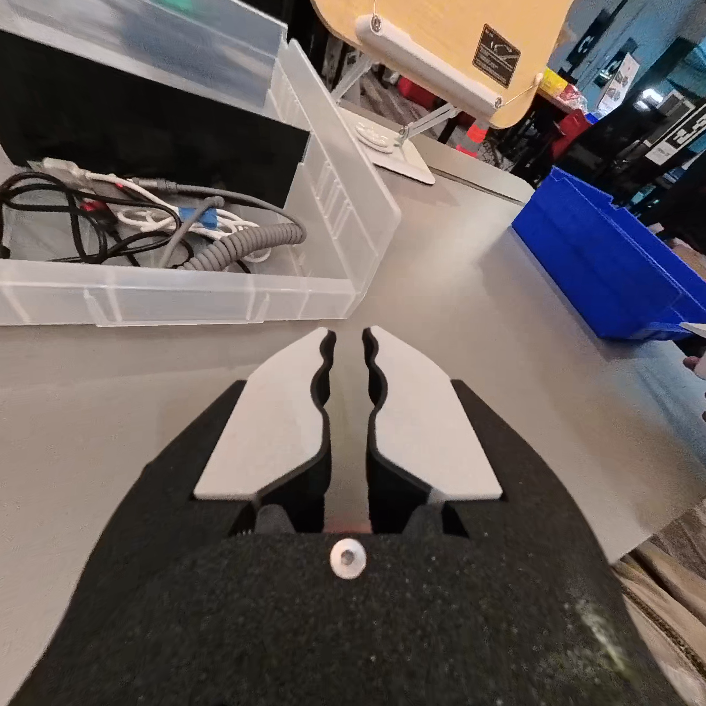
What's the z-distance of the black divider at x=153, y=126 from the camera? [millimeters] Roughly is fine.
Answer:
202 millimetres.
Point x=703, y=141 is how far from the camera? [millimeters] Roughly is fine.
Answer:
3333 millimetres.
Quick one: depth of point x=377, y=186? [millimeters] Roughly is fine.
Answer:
177 millimetres.
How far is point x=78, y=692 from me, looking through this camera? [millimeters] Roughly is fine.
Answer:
37 millimetres.
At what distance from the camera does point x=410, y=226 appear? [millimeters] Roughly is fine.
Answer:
391 millimetres.
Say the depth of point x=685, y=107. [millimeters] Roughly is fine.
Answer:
2182 millimetres.
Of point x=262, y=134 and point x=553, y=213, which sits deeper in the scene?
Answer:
Point x=553, y=213.
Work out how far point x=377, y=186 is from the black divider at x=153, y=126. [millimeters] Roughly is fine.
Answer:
162 millimetres.
